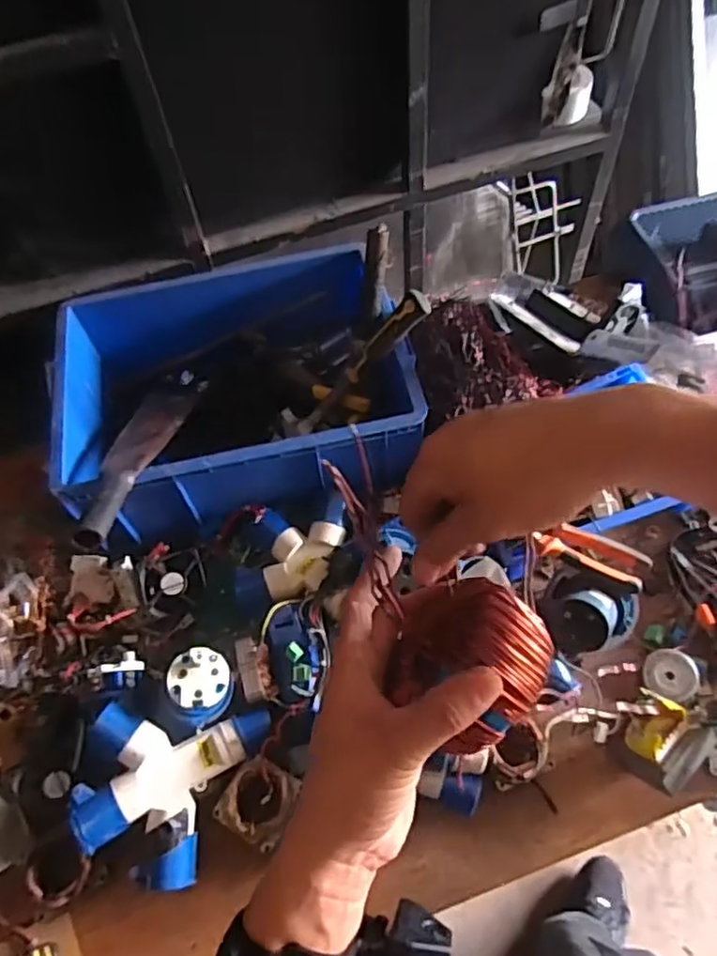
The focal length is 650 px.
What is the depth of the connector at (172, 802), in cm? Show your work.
Opposite edges: (259, 709), (169, 892)
Physical span ≈ 23.1 cm
Span in pixels = √((259 − 169)² + (892 − 709)²) = 204 px
Distance from the camera = focal length × physical span ÷ span in pixels = 650 × 23.1 ÷ 204 = 73.6 cm
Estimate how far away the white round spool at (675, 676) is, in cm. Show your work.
Opposite edges: (641, 676), (701, 676)
Physical span ≈ 7.5 cm
Span in pixels = 701 − 641 = 60 px
Distance from the camera = focal length × physical span ÷ span in pixels = 650 × 7.5 ÷ 60 = 81.2 cm
